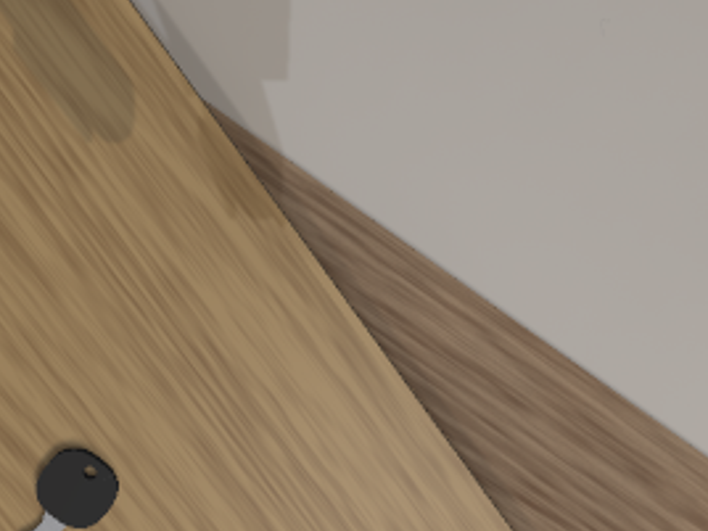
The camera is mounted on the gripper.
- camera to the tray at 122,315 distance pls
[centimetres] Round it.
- Close to 27 centimetres.
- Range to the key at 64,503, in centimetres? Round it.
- Estimated at 28 centimetres.
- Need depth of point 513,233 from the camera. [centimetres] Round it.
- Somewhere near 28 centimetres.
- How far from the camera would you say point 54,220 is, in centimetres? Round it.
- Depth: 27 centimetres.
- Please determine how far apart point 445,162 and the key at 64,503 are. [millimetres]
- Around 149 millimetres.
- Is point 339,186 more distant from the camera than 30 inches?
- Nope
